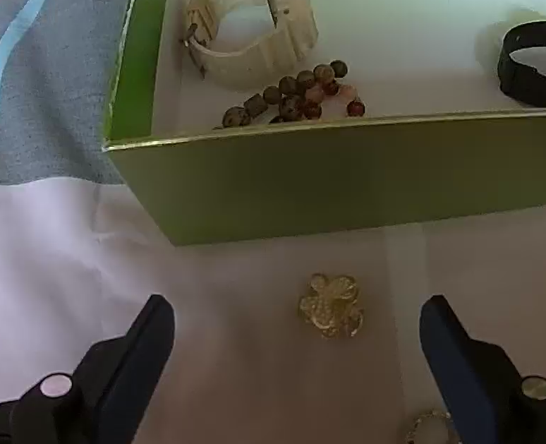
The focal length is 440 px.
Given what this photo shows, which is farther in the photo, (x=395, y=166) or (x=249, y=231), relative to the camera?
(x=249, y=231)

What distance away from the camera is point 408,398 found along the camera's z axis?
141 millimetres

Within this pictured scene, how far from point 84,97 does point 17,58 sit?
0.068 meters

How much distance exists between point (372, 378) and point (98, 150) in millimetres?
150

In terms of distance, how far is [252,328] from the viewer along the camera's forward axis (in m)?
0.154

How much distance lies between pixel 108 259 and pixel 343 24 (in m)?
0.162

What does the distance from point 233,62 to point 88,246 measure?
9.7 cm

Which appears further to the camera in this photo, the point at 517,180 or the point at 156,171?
the point at 517,180

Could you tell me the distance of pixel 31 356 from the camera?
150mm

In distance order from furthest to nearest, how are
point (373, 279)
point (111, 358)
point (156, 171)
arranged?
point (373, 279)
point (156, 171)
point (111, 358)

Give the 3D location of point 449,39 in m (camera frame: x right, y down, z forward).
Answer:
(0.094, -0.097, 0.203)

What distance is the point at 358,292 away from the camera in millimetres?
156

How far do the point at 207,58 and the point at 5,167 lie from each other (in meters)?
0.113

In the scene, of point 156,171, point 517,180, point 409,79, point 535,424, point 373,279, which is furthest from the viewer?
point 409,79

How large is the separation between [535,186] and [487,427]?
0.108 m

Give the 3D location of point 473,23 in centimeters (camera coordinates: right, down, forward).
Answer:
(11.3, -11.1, 20.8)

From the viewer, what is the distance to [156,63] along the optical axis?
151mm

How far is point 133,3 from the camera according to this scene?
0.394 ft

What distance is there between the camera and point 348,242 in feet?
0.539

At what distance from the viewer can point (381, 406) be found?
0.141m

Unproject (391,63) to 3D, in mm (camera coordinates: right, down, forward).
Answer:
(58, -77, 197)

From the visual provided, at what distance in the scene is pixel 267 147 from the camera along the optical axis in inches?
4.15

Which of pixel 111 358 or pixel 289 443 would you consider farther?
pixel 289 443
